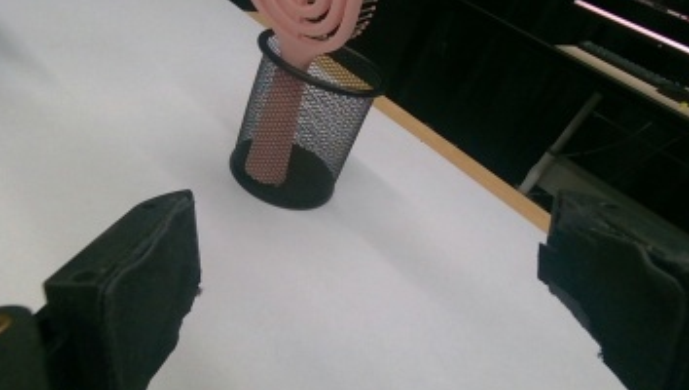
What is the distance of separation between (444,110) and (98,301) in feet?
7.27

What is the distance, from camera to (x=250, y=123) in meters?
0.29

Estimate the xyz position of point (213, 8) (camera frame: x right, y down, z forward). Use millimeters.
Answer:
(-180, -255, 567)

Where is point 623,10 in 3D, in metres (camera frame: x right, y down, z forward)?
(0.913, -0.602, 1.379)

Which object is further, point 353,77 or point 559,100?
point 559,100

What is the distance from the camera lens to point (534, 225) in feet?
1.39

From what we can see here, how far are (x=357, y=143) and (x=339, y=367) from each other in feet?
0.80

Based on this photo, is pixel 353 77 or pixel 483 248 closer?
pixel 353 77

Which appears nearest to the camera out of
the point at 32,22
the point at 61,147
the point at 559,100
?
the point at 61,147

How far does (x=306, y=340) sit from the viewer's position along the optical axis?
0.22 meters

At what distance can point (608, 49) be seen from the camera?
4.795 feet

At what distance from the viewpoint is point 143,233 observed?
7.3 cm

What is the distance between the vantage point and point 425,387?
22.7cm

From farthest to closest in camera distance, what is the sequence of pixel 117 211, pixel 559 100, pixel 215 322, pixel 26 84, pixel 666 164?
pixel 559 100
pixel 666 164
pixel 26 84
pixel 117 211
pixel 215 322

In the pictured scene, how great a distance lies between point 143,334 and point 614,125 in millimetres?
1807

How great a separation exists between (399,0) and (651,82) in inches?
32.32

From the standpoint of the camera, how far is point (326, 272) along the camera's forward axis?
0.27m

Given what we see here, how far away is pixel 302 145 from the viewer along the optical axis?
0.28 m

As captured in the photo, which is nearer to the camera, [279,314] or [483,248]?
[279,314]

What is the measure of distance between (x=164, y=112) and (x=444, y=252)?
0.816 feet

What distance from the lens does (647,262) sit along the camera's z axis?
0.07 meters

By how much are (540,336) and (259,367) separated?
19.9 cm

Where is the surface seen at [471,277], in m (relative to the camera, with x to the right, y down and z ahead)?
(0.094, 0.061, 0.318)
